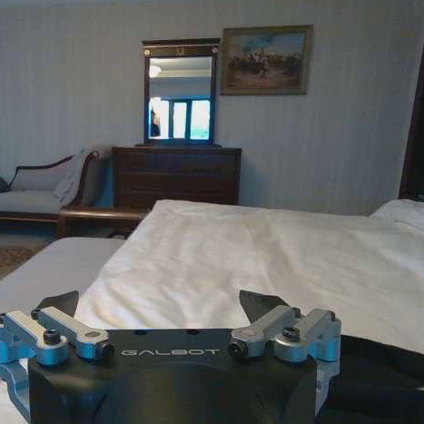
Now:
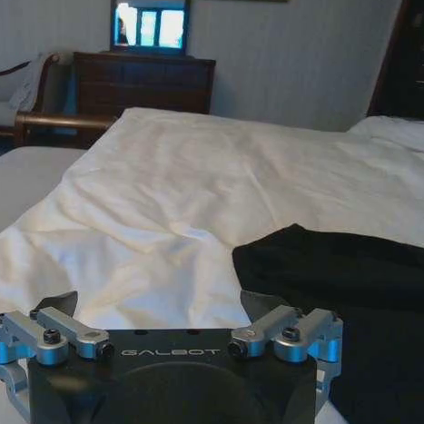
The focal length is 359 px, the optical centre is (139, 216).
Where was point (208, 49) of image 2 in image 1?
[234, 138]
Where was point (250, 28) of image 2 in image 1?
[272, 118]
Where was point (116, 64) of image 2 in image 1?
[150, 155]
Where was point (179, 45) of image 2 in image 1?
[207, 136]
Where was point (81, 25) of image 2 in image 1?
[118, 124]
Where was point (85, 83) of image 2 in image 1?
[122, 173]
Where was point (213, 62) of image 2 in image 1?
[240, 150]
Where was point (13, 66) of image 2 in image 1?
[58, 160]
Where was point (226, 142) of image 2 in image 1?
[246, 236]
